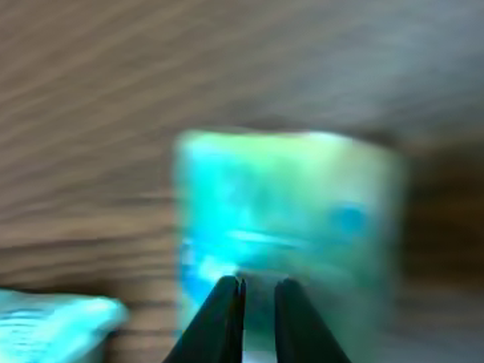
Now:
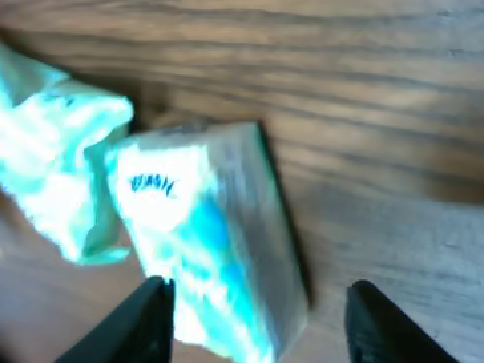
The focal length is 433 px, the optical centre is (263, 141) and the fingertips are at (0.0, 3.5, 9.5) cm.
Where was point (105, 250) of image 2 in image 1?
out of view
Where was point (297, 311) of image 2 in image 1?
out of view
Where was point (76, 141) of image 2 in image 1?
[40, 360]
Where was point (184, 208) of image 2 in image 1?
out of view
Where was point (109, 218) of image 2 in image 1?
out of view
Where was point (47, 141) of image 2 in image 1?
out of view
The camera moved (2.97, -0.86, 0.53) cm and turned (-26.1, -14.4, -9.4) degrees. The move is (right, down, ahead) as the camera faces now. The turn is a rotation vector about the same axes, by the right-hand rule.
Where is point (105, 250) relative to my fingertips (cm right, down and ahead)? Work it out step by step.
Same point in image 1: out of view, so can't triangulate
Estimated depth ≈ 16.9 cm
Right of the camera = (x - centre x) × depth / focal length = (105 - 263) × 16.9 / 433 = -6.2 cm
Down from the camera = (y - centre y) × depth / focal length = (250 - 141) × 16.9 / 433 = 4.3 cm
From the fingertips = (right, down, depth) - fingertips = (-6.2, 4.3, 16.9) - (0.0, 3.5, 9.5) = (-6.2, 0.8, 7.4) cm
If I closed now, would that point be between the fingertips? no
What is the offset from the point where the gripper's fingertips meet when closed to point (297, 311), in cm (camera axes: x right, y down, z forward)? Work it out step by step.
Same point in image 1: out of view, so can't triangulate
Estimated depth ≈ 13.9 cm
Right of the camera = (x - centre x) × depth / focal length = (297 - 263) × 13.9 / 433 = 1.1 cm
Down from the camera = (y - centre y) × depth / focal length = (311 - 141) × 13.9 / 433 = 5.5 cm
From the fingertips = (right, down, depth) - fingertips = (1.1, 5.5, 13.9) - (0.0, 3.5, 9.5) = (1.1, 2.0, 4.4) cm
If I closed now, would that point be between the fingertips? no
